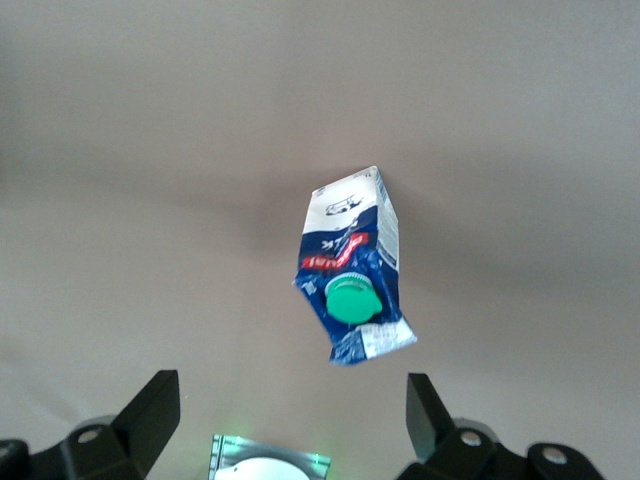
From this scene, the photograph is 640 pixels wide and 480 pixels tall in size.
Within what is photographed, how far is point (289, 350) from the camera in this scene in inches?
20.84

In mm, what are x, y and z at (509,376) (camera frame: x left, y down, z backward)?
(-252, 182, -519)

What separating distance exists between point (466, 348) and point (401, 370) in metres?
0.092

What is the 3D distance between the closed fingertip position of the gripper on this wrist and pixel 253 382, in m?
0.434

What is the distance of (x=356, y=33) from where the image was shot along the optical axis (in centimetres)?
35.3

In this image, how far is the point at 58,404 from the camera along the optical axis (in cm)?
62.1

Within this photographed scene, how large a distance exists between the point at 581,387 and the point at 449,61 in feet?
1.512

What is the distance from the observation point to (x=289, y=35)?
1.174ft

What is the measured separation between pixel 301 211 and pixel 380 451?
0.422 m

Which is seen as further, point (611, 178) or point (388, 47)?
point (611, 178)

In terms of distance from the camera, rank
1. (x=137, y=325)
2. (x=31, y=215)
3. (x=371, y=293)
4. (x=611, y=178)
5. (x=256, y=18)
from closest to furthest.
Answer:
1. (x=371, y=293)
2. (x=256, y=18)
3. (x=611, y=178)
4. (x=31, y=215)
5. (x=137, y=325)

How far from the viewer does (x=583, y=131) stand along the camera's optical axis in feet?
1.227

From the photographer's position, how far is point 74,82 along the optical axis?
15.44 inches

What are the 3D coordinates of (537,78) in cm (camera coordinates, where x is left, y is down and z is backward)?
(-20.0, -15.2, -35.7)

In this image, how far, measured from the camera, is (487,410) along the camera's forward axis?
55.0 cm

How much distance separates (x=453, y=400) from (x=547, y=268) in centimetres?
23.3

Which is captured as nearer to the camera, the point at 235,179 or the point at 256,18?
the point at 256,18

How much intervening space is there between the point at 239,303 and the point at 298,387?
0.161 m

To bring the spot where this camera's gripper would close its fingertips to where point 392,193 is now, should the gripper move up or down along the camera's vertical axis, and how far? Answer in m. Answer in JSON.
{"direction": "up", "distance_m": 0.112}

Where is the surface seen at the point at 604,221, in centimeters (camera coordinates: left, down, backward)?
(-30.3, -2.2, -41.2)

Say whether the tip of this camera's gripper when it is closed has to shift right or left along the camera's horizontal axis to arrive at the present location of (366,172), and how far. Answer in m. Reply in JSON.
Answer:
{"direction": "right", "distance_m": 0.056}

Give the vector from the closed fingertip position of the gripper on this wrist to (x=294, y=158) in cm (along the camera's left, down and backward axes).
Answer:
(1.9, -14.8, -24.6)

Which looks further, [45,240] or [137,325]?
[137,325]

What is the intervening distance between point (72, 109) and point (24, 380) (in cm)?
45.6

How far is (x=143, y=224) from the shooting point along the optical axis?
46.0 centimetres

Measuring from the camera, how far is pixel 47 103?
0.404 meters

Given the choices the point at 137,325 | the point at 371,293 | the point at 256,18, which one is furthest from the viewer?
the point at 137,325
